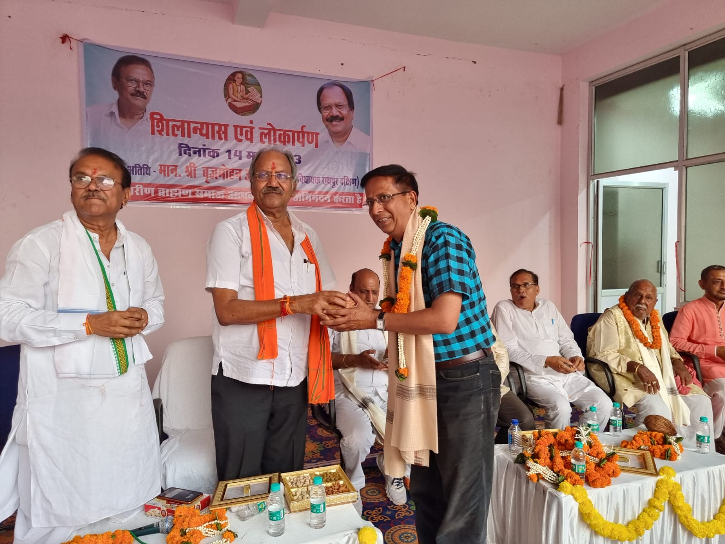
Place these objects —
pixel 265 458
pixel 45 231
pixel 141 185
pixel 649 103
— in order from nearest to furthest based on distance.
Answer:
pixel 45 231
pixel 265 458
pixel 141 185
pixel 649 103

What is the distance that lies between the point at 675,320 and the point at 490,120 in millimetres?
2710

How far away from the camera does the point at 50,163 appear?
386 cm

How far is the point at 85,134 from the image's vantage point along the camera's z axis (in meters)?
3.90

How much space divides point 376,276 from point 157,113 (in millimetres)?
2428

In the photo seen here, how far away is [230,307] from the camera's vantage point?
184 centimetres

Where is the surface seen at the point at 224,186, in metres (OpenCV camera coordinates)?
(-1.23, -0.76, 4.32)

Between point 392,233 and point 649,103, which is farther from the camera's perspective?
point 649,103

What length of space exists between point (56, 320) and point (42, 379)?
0.22m

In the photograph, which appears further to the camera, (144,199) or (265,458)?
(144,199)

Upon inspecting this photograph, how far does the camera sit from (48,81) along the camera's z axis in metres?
3.81

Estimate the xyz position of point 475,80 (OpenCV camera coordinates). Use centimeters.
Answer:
(122, -206, 524)

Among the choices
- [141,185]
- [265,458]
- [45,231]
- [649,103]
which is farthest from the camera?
[649,103]

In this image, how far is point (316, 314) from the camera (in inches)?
72.9

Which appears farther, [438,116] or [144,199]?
[438,116]

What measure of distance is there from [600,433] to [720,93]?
11.1 ft

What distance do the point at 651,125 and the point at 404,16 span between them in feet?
8.82

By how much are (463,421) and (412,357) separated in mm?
298

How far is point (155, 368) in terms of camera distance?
4215 millimetres

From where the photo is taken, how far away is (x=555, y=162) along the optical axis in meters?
5.65

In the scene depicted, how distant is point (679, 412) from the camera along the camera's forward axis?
343 cm

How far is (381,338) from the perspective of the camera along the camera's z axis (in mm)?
3475

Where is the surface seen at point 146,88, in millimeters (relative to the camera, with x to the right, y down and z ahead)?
(-1807, -1538, 4059)
